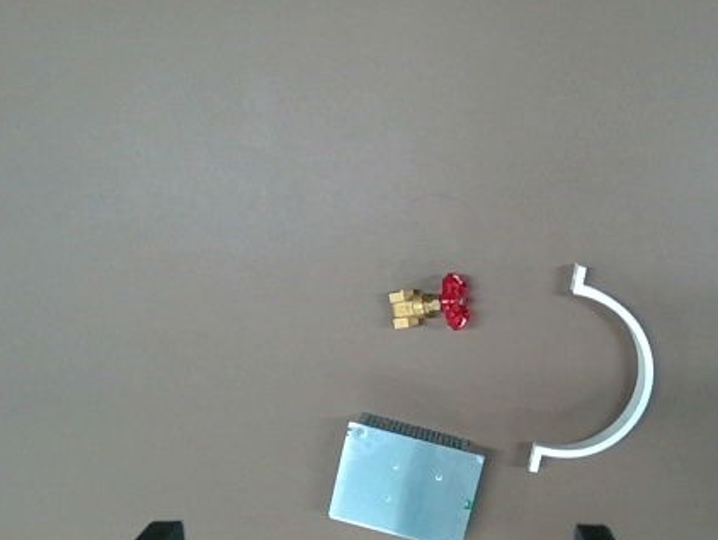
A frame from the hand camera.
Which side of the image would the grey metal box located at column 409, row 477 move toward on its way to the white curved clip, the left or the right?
right
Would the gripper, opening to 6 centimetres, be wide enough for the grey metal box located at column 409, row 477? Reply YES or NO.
NO
